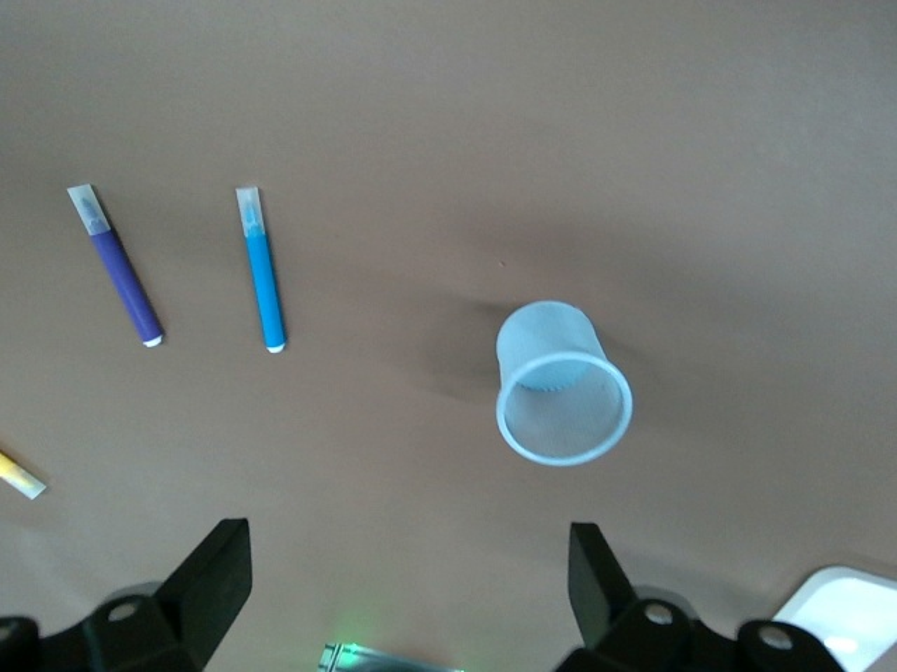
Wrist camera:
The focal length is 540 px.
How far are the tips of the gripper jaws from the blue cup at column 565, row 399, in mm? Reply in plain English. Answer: The blue cup at column 565, row 399 sits 300 millimetres from the gripper's fingertips.
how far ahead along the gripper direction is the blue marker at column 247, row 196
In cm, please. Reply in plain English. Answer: The forward offset of the blue marker at column 247, row 196 from the gripper's fingertips along the gripper's axis is 25.3 centimetres.
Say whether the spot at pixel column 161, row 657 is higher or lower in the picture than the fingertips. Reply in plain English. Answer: In the picture, the spot at pixel column 161, row 657 appears lower than the fingertips.
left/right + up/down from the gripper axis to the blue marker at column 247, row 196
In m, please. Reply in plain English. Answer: To line the gripper up with the blue marker at column 247, row 196 in its own frame, it should move 0.137 metres to the left and 0.136 metres up.
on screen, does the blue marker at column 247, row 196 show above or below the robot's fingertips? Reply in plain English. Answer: In the 2D image, the blue marker at column 247, row 196 is above the robot's fingertips.
